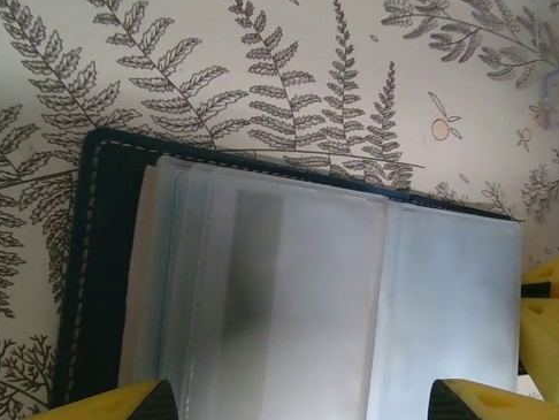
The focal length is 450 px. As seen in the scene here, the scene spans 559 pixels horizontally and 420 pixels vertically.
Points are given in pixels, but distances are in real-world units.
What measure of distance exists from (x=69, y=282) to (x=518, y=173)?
0.172 meters

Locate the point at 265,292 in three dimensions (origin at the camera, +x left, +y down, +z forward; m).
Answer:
(0.004, 0.021, 0.114)

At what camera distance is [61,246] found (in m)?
0.103

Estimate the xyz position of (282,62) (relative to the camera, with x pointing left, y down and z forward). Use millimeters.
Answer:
(-1, -42, 132)

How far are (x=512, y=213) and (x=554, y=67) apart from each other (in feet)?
0.232

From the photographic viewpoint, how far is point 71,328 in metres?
0.103

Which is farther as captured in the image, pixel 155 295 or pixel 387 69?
pixel 387 69

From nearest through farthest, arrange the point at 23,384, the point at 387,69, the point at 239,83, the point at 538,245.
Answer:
the point at 23,384 < the point at 239,83 < the point at 387,69 < the point at 538,245

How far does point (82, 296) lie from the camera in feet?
0.341

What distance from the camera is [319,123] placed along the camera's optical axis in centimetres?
13.7

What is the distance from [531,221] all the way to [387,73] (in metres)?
0.097

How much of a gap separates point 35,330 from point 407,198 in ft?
0.384

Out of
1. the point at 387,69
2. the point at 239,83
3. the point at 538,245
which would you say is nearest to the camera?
the point at 239,83

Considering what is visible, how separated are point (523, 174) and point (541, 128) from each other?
2.4 cm

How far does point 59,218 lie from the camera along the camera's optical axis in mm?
103

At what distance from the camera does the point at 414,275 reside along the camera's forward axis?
0.453ft

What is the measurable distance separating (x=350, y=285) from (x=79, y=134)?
7.9 centimetres

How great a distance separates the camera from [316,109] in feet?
0.450

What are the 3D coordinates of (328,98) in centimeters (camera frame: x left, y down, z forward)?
(-1.5, -3.4, 13.9)

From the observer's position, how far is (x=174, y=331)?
105mm

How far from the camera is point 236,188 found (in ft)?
0.366

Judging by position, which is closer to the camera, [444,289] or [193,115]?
[193,115]

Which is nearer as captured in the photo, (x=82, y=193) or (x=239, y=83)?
(x=82, y=193)
